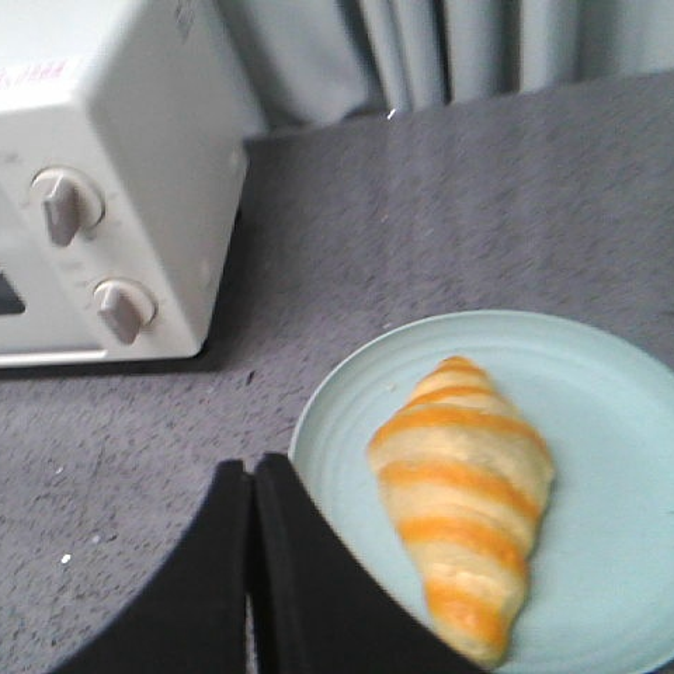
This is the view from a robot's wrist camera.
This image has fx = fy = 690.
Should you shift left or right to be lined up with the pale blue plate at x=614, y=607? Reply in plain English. Compared with the jaws, the pale blue plate at x=614, y=607 is off to the right.
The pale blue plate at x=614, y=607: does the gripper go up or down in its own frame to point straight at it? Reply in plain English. For pointing at the pale blue plate at x=614, y=607, the required vertical shift in the gripper frame is down.
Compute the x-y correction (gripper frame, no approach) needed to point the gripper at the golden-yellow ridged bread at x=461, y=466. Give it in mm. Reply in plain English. The in-plane displacement from the gripper axis to the golden-yellow ridged bread at x=461, y=466 amounts to 91 millimetres right and 96 millimetres down.
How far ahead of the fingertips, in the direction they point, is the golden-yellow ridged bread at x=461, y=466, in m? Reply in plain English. The gripper's remaining advance to be level with the golden-yellow ridged bread at x=461, y=466 is 0.163 metres.
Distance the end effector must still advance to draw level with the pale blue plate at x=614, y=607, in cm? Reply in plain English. The approach depth from the fingertips to the pale blue plate at x=614, y=607 is about 13.0 centimetres.
